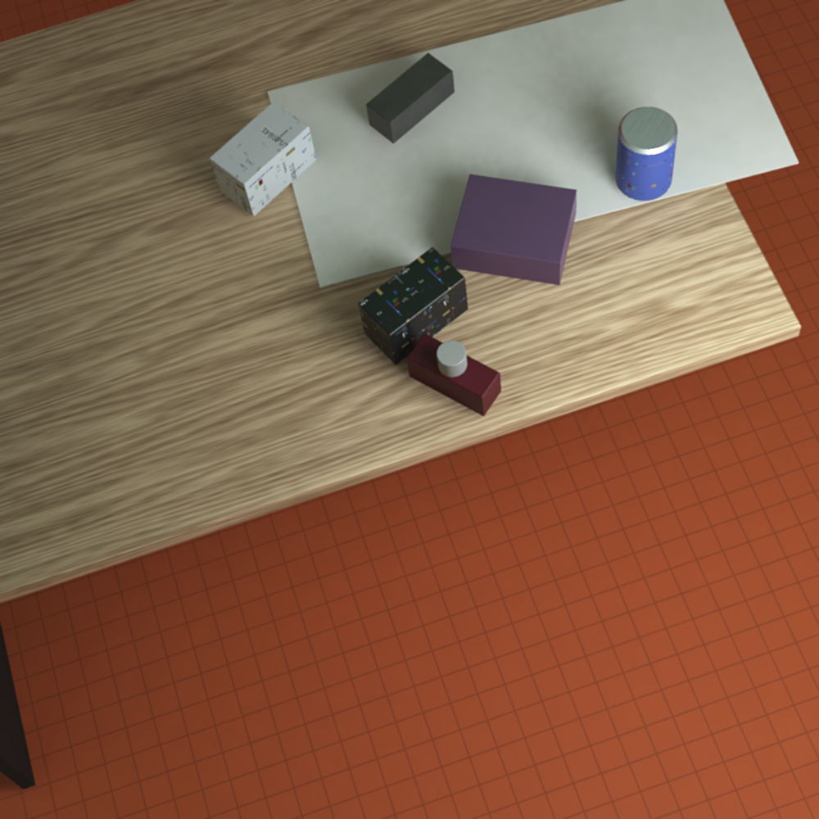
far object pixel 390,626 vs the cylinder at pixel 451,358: pixel 390,626
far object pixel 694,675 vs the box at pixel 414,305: pixel 694,675
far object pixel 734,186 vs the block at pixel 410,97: pixel 734,186
